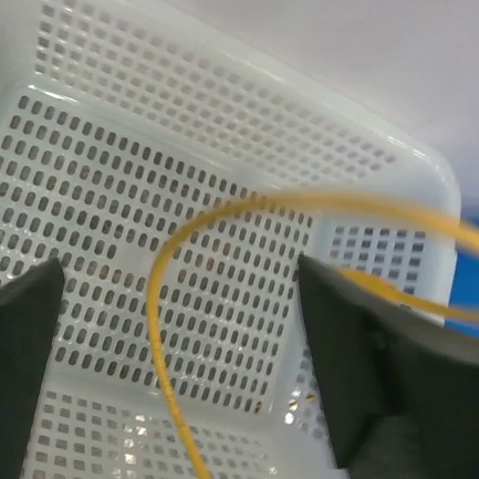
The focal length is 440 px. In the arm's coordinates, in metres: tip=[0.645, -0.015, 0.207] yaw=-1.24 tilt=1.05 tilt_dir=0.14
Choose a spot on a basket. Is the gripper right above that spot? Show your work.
Basket: at (156, 25)
Spot straight below the gripper: (104, 273)
Offset right in the picture: about 0.011 m
Offset up in the picture: about 0.137 m
Picture right, in the arm's axes = (cos(yaw), sin(yaw)) = (cos(-1.24), sin(-1.24)) = (0.325, -0.946)
Picture up, in the arm's axes = (-sin(yaw), cos(yaw)) = (0.946, 0.325)
Move = offset right * picture right + offset up * picture up = 0.011 * (0.325, -0.946) + 0.137 * (0.946, 0.325) = (0.133, 0.034) m
New position = tip + move = (0.645, -0.015) + (0.133, 0.034) = (0.778, 0.019) m
Length of the move = sqrt(0.133^2 + 0.034^2) = 0.137 m
Lined up (within 0.02 m)? 0.137 >= 0.02, so no
